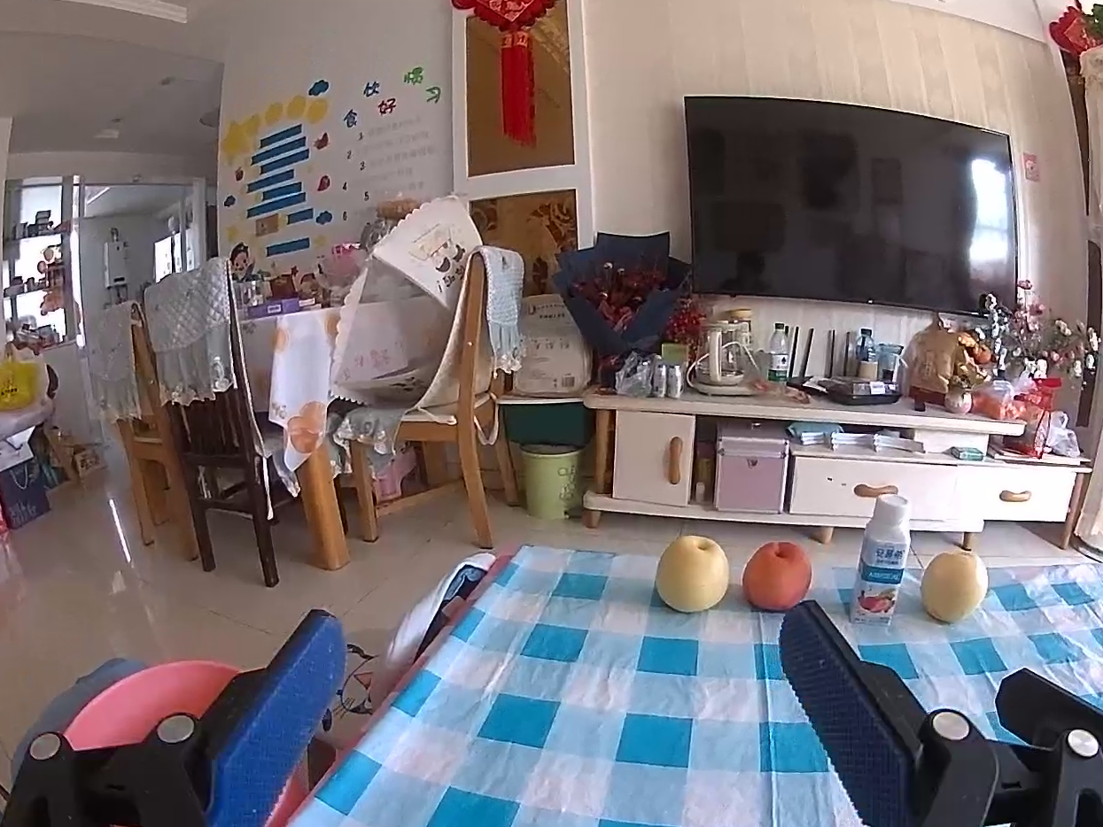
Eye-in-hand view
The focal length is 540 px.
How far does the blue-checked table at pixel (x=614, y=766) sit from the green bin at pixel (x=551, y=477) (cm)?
152.9 centimeters
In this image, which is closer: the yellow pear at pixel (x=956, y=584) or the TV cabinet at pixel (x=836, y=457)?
the yellow pear
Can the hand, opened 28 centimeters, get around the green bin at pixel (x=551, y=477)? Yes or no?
yes
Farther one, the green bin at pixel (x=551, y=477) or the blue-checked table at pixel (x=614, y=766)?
the green bin
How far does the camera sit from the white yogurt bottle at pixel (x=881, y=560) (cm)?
49.4 centimeters
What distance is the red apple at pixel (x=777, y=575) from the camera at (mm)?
546 millimeters
